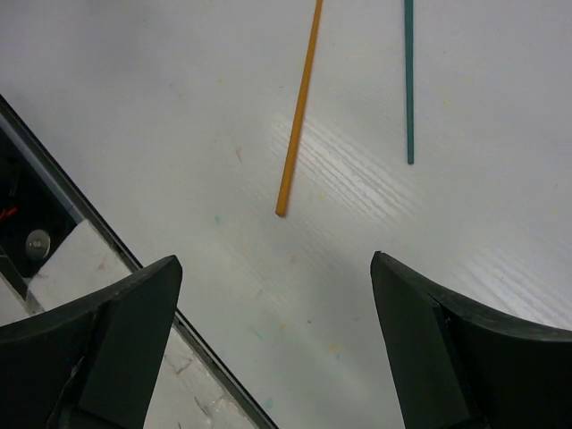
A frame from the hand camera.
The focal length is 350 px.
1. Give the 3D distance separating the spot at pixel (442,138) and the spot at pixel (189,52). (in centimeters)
23.0 cm
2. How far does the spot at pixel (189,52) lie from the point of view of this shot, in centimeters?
31.8 cm
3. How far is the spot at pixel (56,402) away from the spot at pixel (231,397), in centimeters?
21.2 cm
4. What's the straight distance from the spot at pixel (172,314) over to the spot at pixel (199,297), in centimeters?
14.6 cm
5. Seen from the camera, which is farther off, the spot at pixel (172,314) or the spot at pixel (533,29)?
the spot at pixel (533,29)
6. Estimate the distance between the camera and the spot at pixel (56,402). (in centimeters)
7.0 cm
